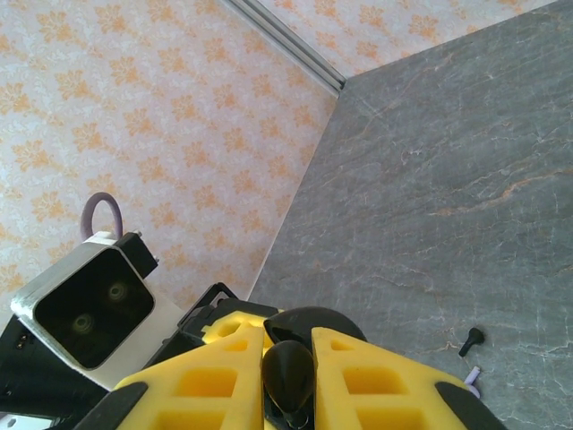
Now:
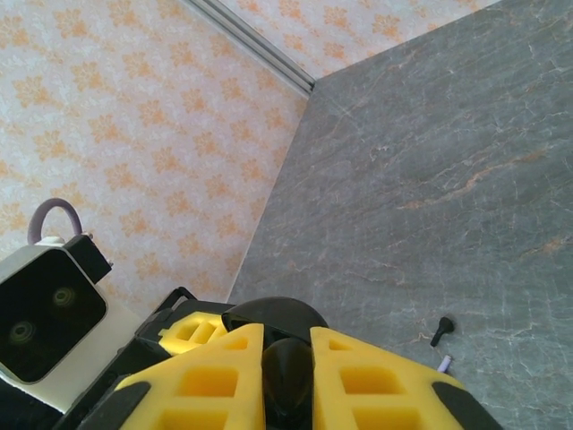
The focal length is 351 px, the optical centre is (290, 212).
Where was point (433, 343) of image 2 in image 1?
[462, 353]
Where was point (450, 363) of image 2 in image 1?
[479, 374]
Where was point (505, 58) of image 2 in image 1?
[550, 65]
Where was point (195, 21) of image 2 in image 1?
[229, 18]
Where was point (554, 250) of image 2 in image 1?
out of view
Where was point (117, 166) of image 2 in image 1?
[149, 159]
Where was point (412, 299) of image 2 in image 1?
[441, 307]
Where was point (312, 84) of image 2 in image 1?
[342, 83]
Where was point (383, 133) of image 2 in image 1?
[416, 137]
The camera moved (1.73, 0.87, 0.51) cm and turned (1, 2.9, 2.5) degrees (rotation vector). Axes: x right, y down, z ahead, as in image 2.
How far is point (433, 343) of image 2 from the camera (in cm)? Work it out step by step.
Same point in image 1: (462, 353)
Lens distortion: small
With the camera's turn undone = (462, 353) rotated by (-1, -2.9, -2.5) degrees = (448, 350)
Parallax in x = 448 - 433 = 15 px
Pixels from centre = 448 - 290 = 158 px
Depth = (focal length * move right - pixels from centre * move ahead) / parallax = (351 * 1.73 - 158 * 0.51) / 15 = (607.23 - 80.58) / 15 = 526.65 / 15 = 35.1 cm
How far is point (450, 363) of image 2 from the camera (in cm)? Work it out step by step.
Same point in image 1: (479, 374)
Lens distortion: small
With the camera's turn undone = (479, 374) rotated by (-1, -2.9, -2.5) degrees = (465, 369)
Parallax in x = 465 - 450 = 15 px
Pixels from centre = 465 - 290 = 175 px
Depth = (focal length * move right - pixels from centre * move ahead) / parallax = (351 * 1.73 - 175 * 0.51) / 15 = (607.23 - 89.25) / 15 = 517.98 / 15 = 34.5 cm
